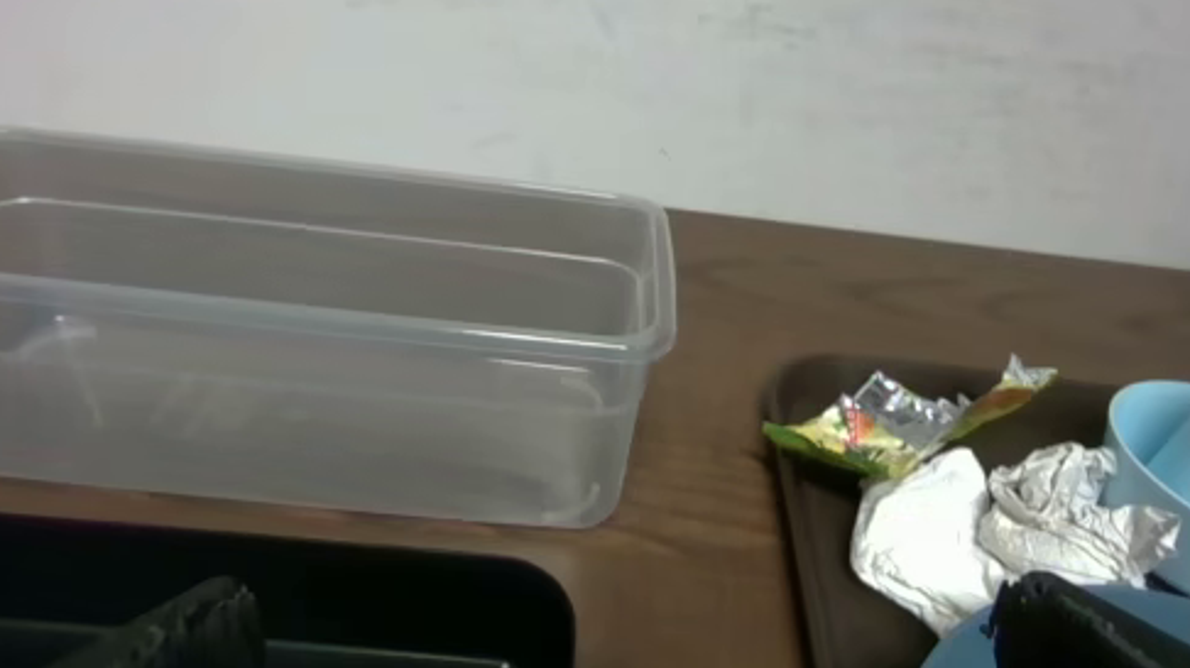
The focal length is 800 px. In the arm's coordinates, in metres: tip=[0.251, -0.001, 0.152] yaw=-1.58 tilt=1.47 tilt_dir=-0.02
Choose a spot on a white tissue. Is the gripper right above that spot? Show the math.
White tissue: at (958, 529)
Going straight down, the gripper lands: below the image
Offset right in the image ≈ 0.151 m
Offset up in the image ≈ 0.164 m
Image right, in the arm's axes = (cos(yaw), sin(yaw)) = (cos(-1.58), sin(-1.58)) = (-0.009, -1.000)
Image up, in the arm's axes = (-sin(yaw), cos(yaw)) = (1.000, -0.009)
Move = offset right × image right + offset up × image up = 0.151 × (-0.009, -1.000) + 0.164 × (1.000, -0.009) = (0.163, -0.152) m
Goal = tip + move = (0.251, -0.001) + (0.163, -0.152) = (0.414, -0.153) m
Length of the move = √(0.163² + (-0.152)²) = 0.223 m
Lined up (within 0.02 m)? 0.223 ≥ 0.02, so no
